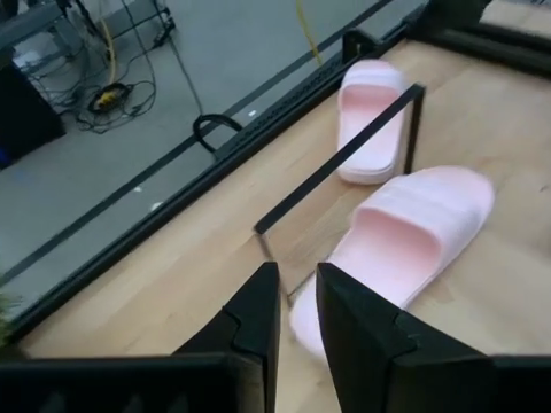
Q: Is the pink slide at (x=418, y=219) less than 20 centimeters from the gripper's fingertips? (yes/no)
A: no
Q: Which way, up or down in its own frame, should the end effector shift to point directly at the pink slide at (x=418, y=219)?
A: down
